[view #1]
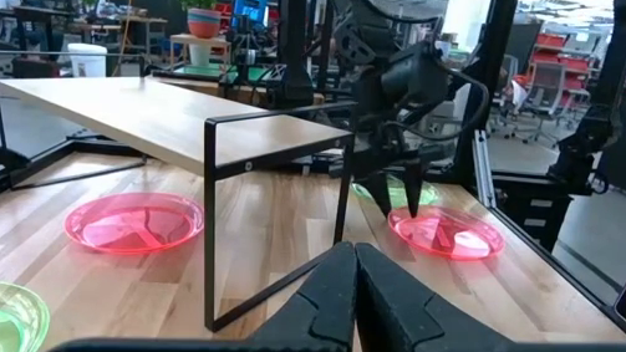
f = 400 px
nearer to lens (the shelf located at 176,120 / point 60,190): the shelf located at 176,120
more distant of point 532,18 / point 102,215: point 532,18
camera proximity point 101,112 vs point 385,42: point 101,112
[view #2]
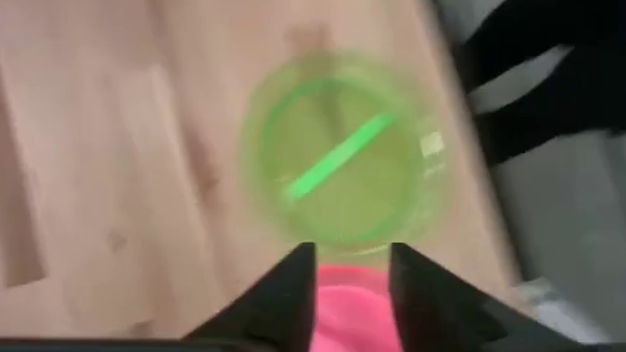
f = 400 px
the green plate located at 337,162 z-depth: 294 mm
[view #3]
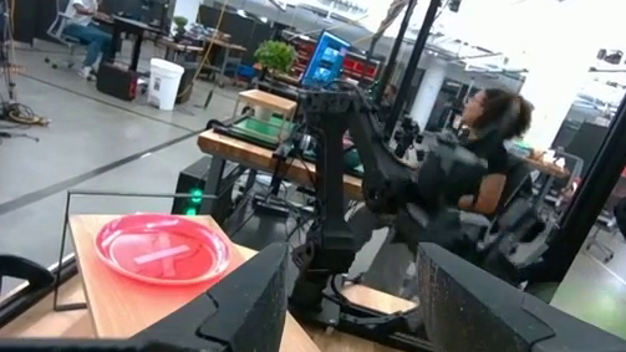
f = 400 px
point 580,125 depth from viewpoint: 4633 mm
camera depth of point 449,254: 93 mm
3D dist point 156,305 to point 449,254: 386 mm
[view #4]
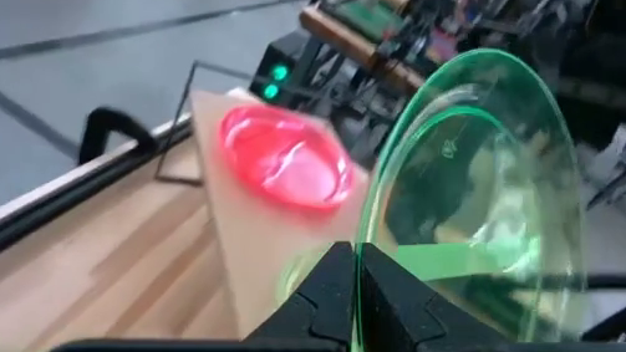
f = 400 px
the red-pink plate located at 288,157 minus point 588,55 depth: 172 mm
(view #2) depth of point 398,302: 92 mm
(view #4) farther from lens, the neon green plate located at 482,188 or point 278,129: point 278,129
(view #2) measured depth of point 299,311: 69 mm
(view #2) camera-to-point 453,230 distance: 315 mm
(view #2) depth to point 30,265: 222 mm
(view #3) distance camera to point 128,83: 5204 mm
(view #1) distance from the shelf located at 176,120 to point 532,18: 4946 mm
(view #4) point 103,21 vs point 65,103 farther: point 103,21
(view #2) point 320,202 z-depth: 284 mm
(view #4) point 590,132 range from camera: 280 mm
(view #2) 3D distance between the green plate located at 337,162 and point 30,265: 198 mm
